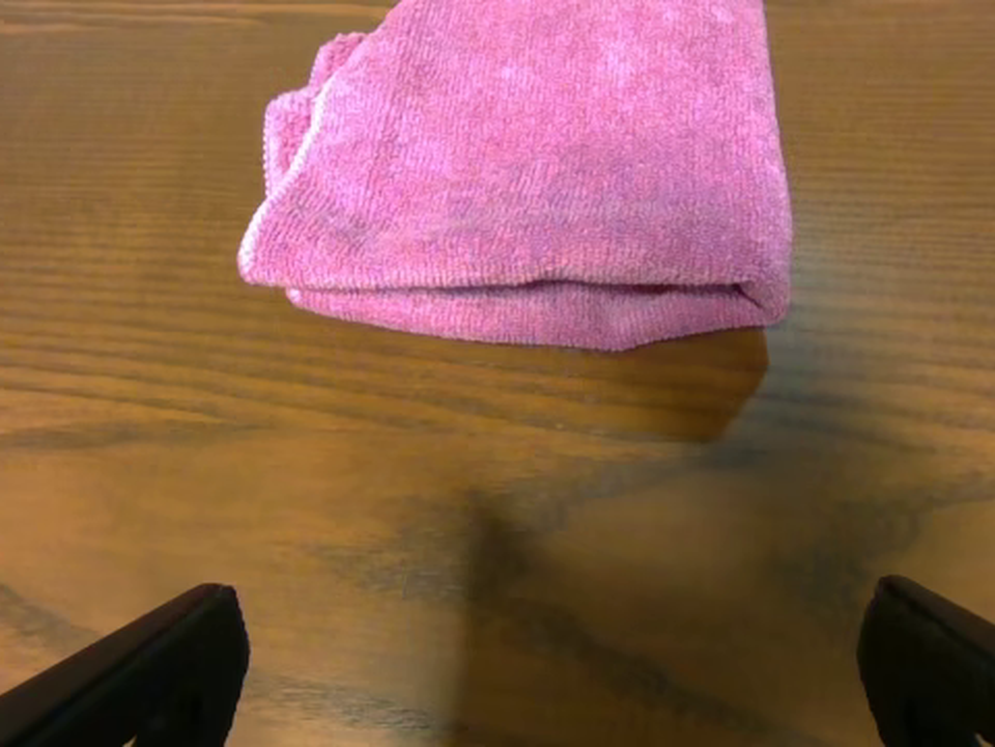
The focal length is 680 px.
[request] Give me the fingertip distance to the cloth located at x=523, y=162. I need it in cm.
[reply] Looks like 13.3 cm.
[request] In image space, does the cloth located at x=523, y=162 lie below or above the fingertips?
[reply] In the photo, the cloth located at x=523, y=162 is above the fingertips.
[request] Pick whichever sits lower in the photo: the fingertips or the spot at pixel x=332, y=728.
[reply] In the photo, the spot at pixel x=332, y=728 appears lower than the fingertips.
